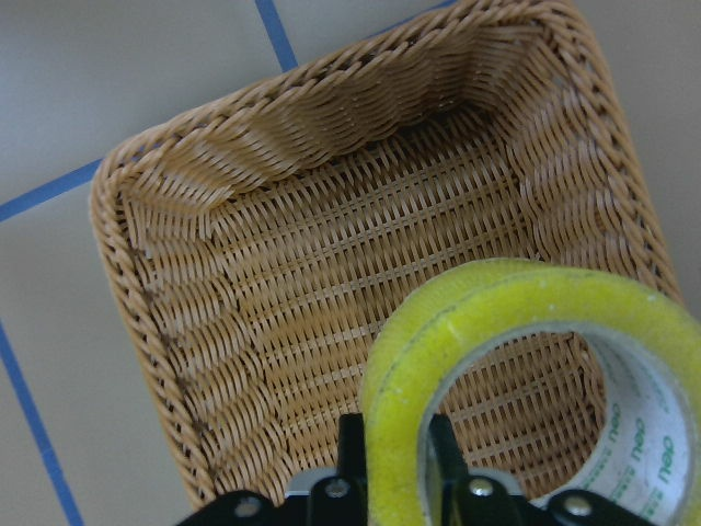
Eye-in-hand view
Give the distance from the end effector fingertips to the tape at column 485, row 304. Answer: 0.059 meters
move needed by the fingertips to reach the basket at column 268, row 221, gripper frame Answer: 0.062 meters to the left, 0.067 meters up, 0.141 meters forward
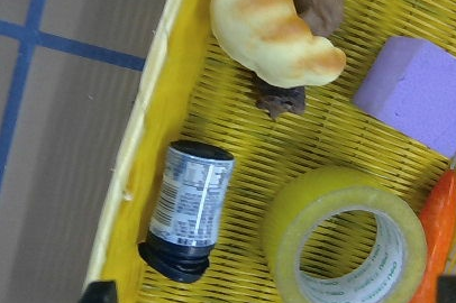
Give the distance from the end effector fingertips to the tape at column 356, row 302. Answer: 0.255 meters
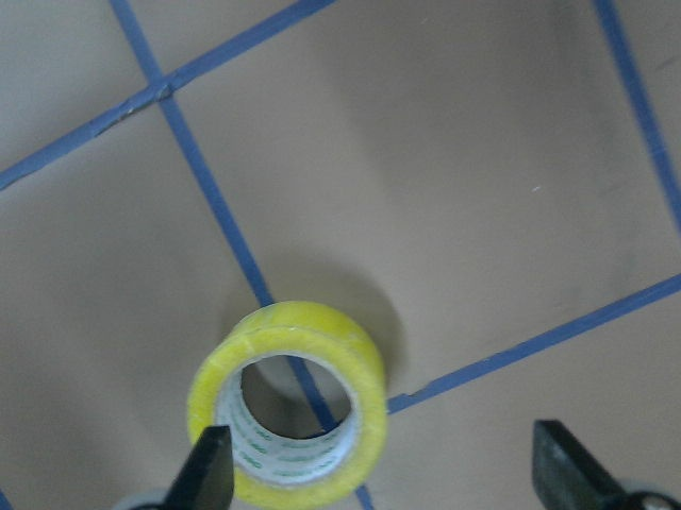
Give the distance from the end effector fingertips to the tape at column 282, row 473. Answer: 0.154 meters
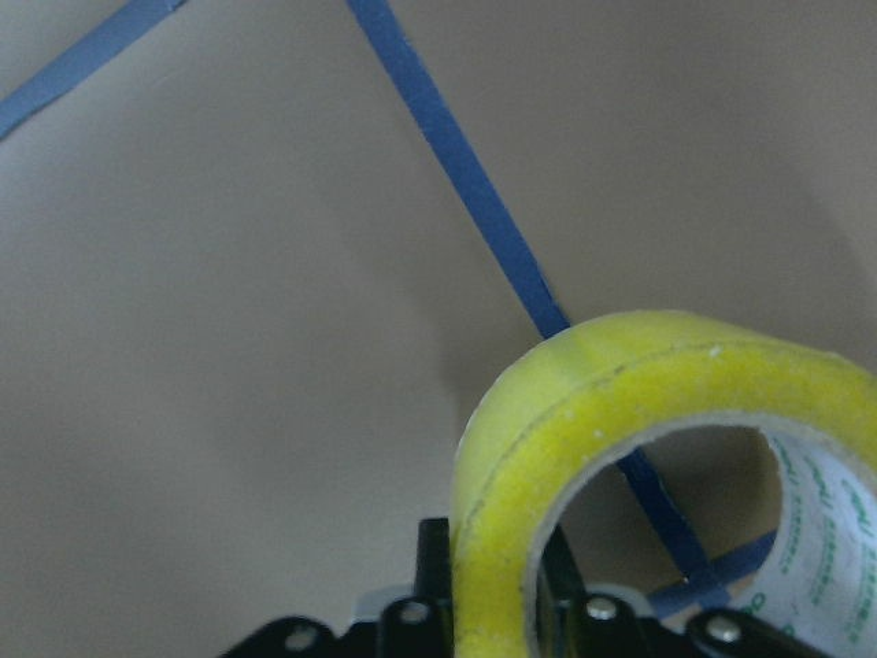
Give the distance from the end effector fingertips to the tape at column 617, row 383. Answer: 0.061 meters
